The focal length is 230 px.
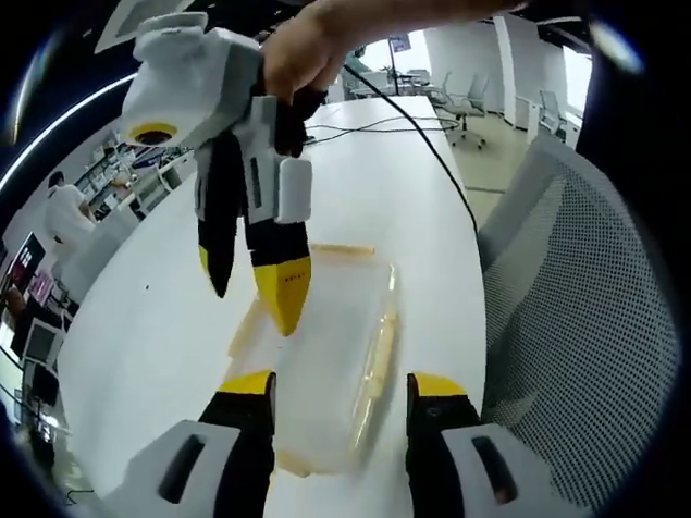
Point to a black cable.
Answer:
(421, 131)

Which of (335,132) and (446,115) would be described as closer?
(335,132)

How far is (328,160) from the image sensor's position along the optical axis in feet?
1.847

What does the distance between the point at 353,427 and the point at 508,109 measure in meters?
5.196

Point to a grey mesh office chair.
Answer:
(585, 304)

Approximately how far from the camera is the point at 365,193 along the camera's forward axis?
40.7cm

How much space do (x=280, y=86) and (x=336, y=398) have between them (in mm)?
229

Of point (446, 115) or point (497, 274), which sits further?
point (446, 115)

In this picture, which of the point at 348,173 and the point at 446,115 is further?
the point at 446,115

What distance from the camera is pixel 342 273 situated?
28.2 centimetres

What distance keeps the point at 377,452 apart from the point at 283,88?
25.2 cm

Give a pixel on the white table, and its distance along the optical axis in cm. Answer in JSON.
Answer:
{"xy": [161, 325], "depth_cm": 27.4}

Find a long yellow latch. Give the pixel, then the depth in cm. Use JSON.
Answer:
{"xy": [379, 358], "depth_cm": 19.7}

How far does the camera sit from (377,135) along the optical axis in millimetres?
659

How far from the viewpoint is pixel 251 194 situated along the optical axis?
10.5cm

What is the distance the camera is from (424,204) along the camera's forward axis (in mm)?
353

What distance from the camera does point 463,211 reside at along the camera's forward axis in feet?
1.065

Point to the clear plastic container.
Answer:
(335, 325)

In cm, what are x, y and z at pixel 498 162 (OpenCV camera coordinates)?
(175.6, -112.1, 204.3)

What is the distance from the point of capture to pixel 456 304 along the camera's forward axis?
0.221 m

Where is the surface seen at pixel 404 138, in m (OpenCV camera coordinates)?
(0.174, -0.356, 0.601)

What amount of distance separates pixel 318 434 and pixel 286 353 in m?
0.091
